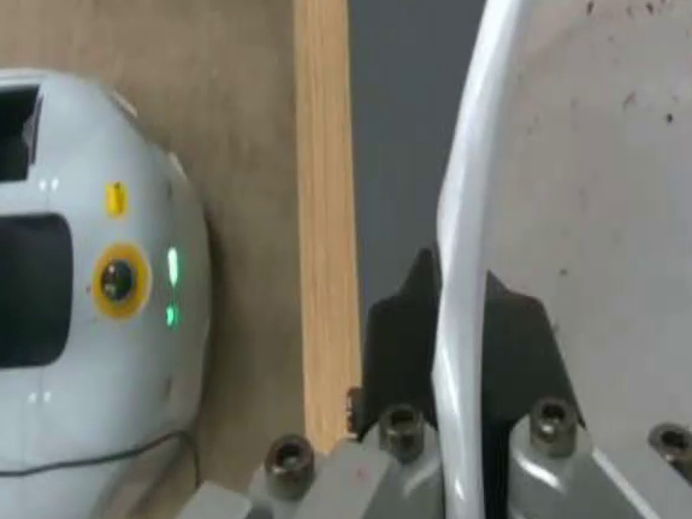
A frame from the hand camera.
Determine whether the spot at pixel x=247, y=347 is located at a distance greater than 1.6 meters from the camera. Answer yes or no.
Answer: no
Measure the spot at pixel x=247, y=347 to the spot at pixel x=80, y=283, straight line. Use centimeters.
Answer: Roughly 33.6 centimeters.
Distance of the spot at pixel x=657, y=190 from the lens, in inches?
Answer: Its depth is about 6.6 inches.
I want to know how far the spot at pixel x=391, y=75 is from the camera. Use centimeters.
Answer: Maybe 31.4 centimeters.
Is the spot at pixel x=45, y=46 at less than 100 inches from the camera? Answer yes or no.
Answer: yes
